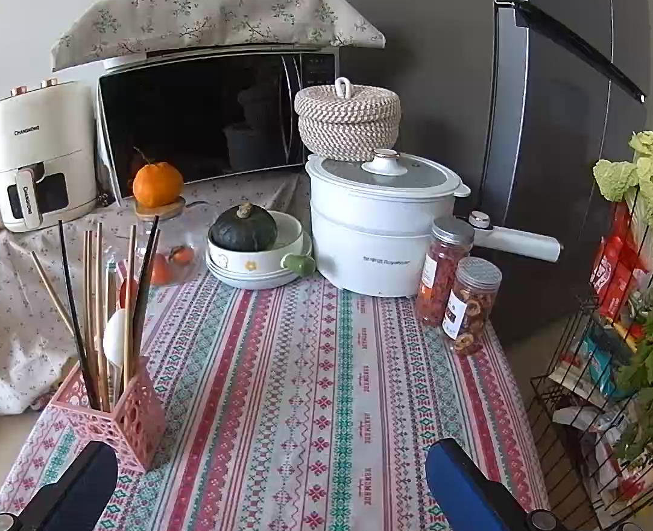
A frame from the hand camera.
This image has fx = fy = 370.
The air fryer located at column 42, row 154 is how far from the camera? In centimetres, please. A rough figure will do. Somewhere near 52 centimetres.
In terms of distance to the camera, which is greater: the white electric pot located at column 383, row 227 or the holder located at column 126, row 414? I think the white electric pot.
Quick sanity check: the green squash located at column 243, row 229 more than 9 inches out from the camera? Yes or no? Yes.
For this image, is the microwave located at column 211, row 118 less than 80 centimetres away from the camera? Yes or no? Yes.
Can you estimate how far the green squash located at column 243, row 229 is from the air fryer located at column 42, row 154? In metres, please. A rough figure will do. My estimate is 0.43 metres.
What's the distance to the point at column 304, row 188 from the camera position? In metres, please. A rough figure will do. Roughly 0.82 metres.
